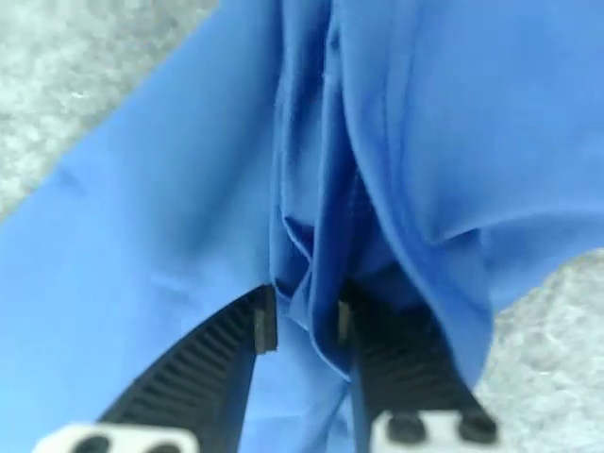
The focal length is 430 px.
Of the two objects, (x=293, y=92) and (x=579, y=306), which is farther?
(x=579, y=306)

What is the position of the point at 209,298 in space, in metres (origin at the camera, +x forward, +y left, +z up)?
(0.131, 0.028, -0.022)

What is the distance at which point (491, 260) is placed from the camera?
0.122 metres

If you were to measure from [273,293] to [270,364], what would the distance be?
0.094 feet

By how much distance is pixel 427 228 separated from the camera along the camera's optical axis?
11.4cm

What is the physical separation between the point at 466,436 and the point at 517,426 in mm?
130

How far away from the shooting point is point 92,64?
4.12 inches

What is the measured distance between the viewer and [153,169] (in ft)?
0.373

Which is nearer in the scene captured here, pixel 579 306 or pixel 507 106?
pixel 507 106

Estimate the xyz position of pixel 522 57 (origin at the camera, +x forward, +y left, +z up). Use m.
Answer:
(0.102, -0.053, 0.041)

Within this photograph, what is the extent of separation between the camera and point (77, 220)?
0.407 ft

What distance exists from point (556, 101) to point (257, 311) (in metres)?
0.094

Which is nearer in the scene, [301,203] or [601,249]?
[301,203]

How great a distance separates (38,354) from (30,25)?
0.350 feet

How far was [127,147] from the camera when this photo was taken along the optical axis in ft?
0.372

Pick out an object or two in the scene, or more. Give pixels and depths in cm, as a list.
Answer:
- blue shirt [142,245]: 12.1 cm

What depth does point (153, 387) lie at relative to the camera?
0.089 meters

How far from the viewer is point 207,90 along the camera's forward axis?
0.105 meters
